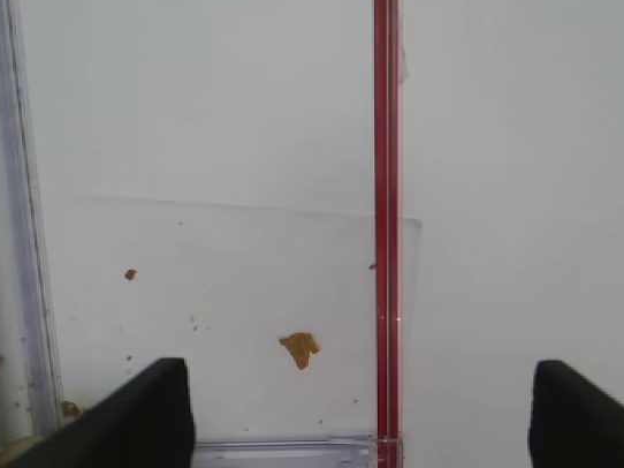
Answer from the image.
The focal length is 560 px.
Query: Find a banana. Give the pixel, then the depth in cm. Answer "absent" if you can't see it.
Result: absent
